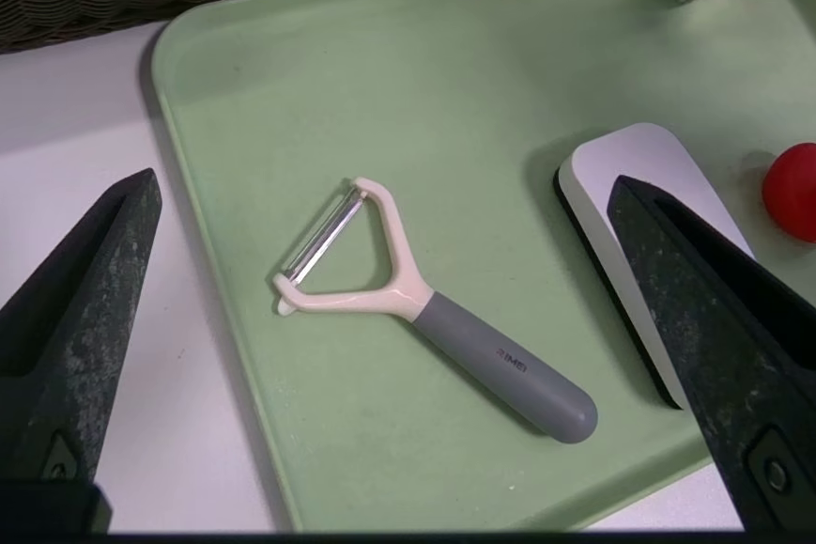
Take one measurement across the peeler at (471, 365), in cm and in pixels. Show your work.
Physical size ≈ 13.4 cm
Opposite edges: (314, 235), (565, 442)
Size in pixels = √((565 − 314)² + (442 − 235)²) = 325 px
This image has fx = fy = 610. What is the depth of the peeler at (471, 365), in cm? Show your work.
Distance from the camera = focal length × physical size / size in pixels = 610 × 13.4 / 325 = 25.2 cm
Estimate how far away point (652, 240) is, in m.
0.105
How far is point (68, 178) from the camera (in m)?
0.262
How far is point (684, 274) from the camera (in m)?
0.095
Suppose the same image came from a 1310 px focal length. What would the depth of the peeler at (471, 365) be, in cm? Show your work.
Distance from the camera = focal length × physical size / size in pixels = 1310 × 13.4 / 325 = 54.0 cm
